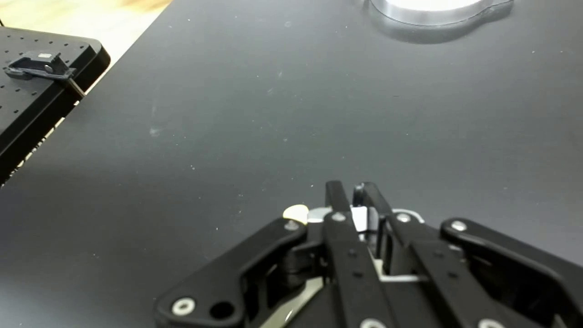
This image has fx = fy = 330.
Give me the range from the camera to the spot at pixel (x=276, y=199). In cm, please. 28.4
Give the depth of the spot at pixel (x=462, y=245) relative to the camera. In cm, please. 11.4
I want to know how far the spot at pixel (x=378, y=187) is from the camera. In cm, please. 27.7
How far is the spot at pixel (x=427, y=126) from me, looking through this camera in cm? 30.3
